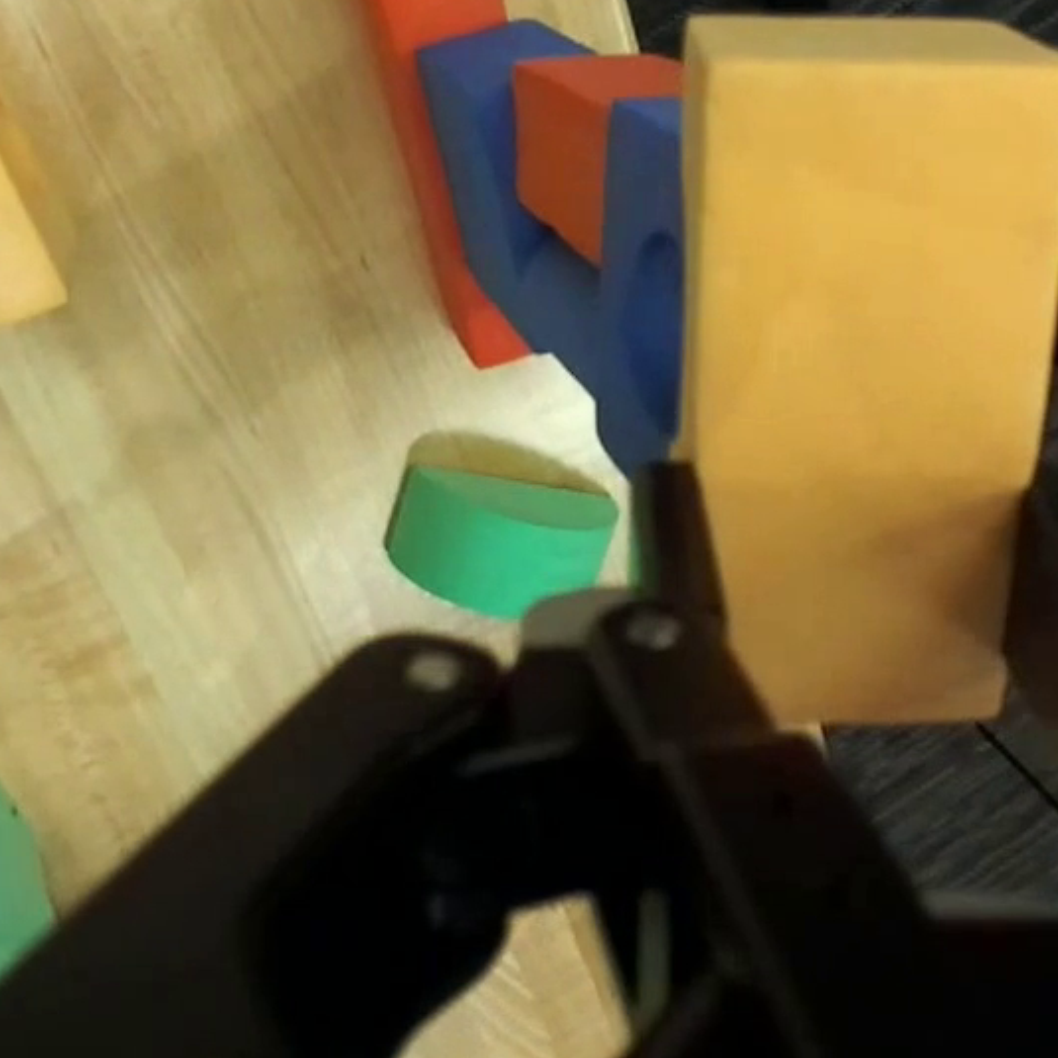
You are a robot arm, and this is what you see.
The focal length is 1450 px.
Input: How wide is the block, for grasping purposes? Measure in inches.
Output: 1.7
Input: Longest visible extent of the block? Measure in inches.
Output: 3.3
